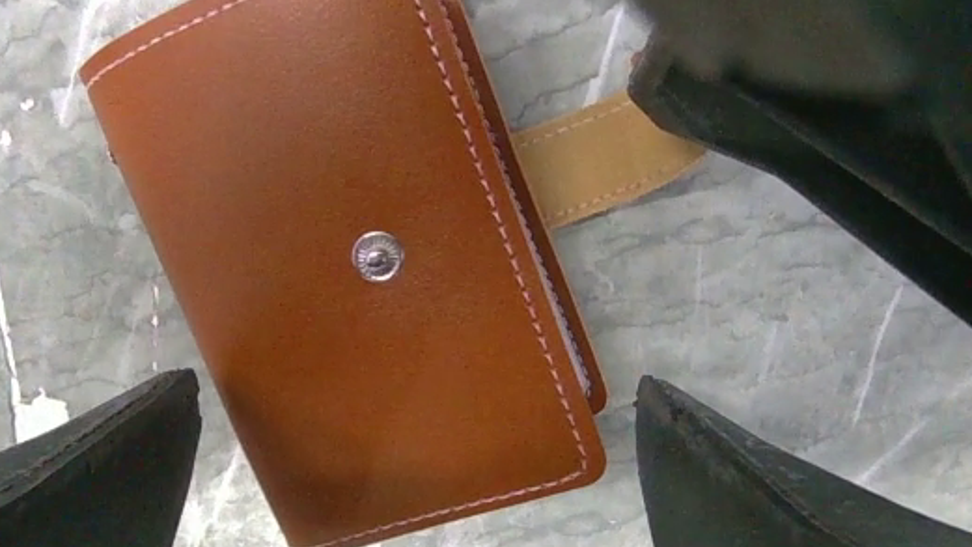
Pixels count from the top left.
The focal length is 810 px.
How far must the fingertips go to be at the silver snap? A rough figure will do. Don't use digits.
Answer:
Three centimetres
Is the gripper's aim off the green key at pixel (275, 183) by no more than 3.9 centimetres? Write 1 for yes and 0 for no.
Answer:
Green key not found
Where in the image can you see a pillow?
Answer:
Not found
